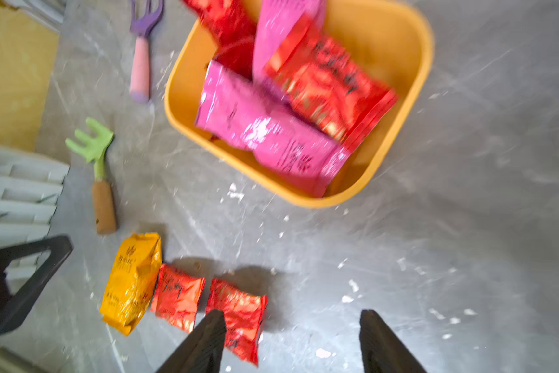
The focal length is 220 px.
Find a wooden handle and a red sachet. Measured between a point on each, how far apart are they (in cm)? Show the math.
Wooden handle: pixel (102, 193), depth ≈ 34.0 cm
Red sachet: pixel (336, 96), depth ≈ 17.0 cm
Difference in the image plane ≈ 33.3 cm
Depth difference = 34.0 − 17.0 = 17.0 cm
Straight-line distance = √(difference in the image plane² + depth difference²) = √(33.3² + 17.0²) = 37.4 cm
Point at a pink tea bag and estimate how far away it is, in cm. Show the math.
Position in the image: (258, 126)
Edges: (202, 91), (336, 173)
Size in the image = √((336 − 202)² + (173 − 91)²) = 157 px
Real size ≈ 13.9 cm
Depth = focal length × real size ÷ size in the image = 220 × 13.9 ÷ 157 = 19.5 cm
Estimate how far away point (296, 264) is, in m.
0.23
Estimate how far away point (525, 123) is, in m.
0.18
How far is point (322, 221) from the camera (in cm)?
23.1
